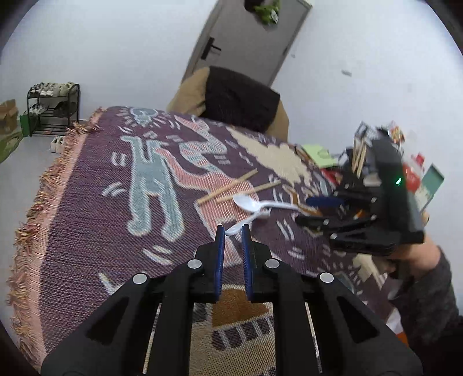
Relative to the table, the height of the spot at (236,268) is 0 mm.
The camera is 183 mm above the table.
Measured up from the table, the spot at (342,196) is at 103 mm.
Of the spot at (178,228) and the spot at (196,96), the spot at (196,96) is higher.
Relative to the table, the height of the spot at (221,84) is 104 mm.
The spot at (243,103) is 66 mm above the table.
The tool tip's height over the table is 82 mm.
